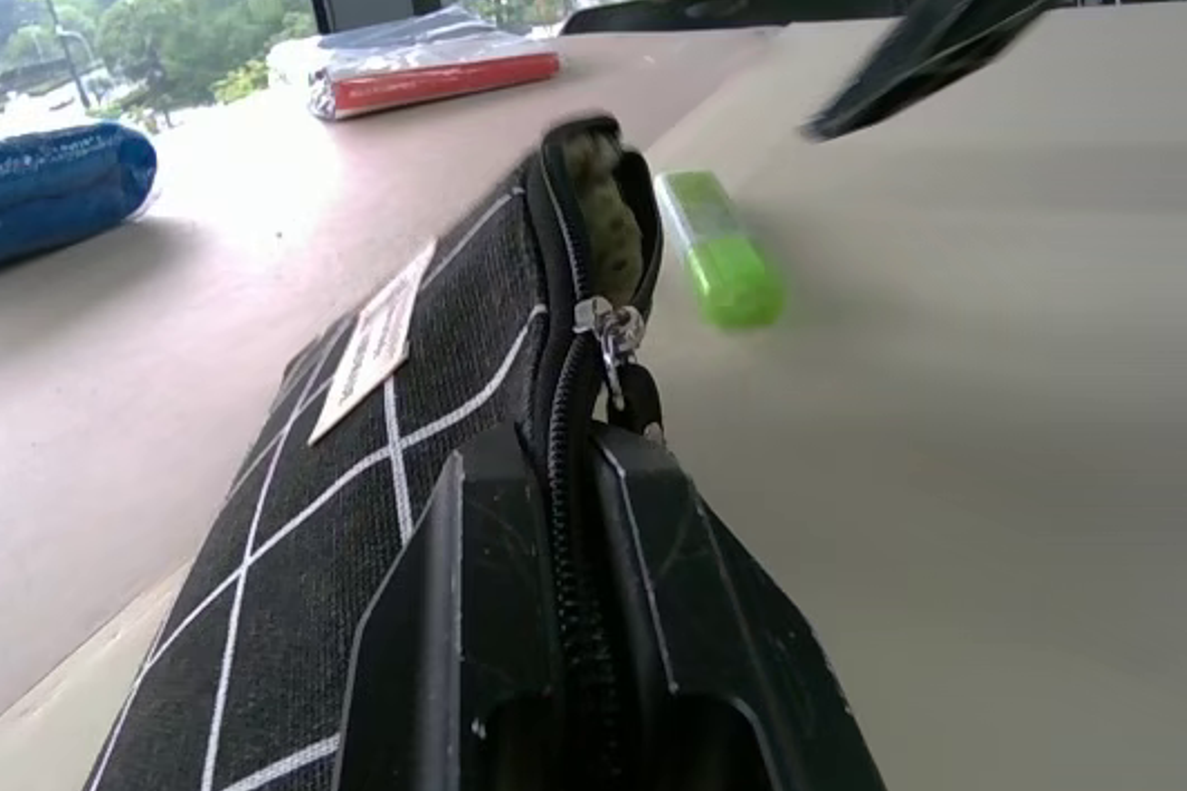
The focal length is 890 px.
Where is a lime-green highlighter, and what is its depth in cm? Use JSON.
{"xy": [738, 289], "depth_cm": 26.2}
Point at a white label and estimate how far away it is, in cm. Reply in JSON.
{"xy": [376, 351], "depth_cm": 16.5}
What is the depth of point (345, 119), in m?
0.585
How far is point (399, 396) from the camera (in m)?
0.147
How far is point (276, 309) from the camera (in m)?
0.340
